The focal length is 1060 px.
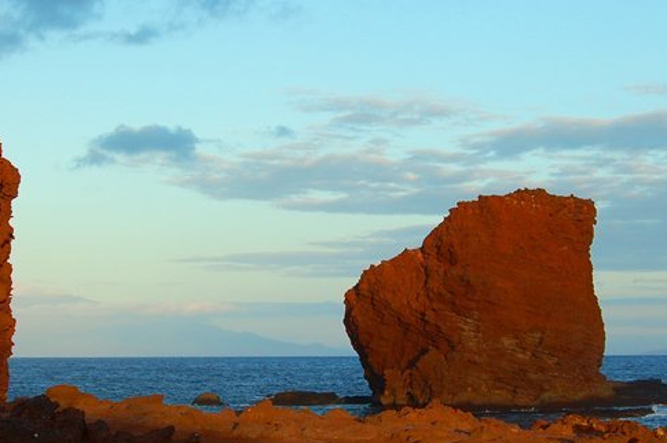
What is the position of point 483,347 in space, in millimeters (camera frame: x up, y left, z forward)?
(-5976, -7094, 50913)

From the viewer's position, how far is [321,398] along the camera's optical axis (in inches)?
2067

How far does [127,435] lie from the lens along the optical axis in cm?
1399

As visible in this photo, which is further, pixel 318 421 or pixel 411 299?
pixel 411 299

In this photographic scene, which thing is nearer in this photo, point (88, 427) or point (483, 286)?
point (88, 427)

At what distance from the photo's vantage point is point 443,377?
50.6m

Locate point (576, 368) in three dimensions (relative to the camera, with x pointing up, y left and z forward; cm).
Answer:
(-697, -1155, 5125)

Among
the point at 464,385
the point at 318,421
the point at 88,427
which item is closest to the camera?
the point at 88,427

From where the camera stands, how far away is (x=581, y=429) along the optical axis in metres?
21.0

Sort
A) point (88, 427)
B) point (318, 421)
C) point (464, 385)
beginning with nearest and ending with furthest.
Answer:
1. point (88, 427)
2. point (318, 421)
3. point (464, 385)

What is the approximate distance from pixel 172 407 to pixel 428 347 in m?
35.1

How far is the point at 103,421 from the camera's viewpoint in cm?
1554

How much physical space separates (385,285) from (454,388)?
262 inches

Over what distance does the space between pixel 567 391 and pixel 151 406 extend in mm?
34885

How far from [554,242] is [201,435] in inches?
1515

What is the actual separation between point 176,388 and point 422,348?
17807 mm

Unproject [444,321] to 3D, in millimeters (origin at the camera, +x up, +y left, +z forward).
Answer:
(-4839, -5384, 51926)

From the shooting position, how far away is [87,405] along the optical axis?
18931 millimetres

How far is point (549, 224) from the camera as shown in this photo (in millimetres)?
52012

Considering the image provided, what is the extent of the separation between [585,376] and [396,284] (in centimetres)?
1002

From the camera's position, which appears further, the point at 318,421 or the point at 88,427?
the point at 318,421

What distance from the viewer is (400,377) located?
172 feet

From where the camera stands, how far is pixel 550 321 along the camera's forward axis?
168 ft
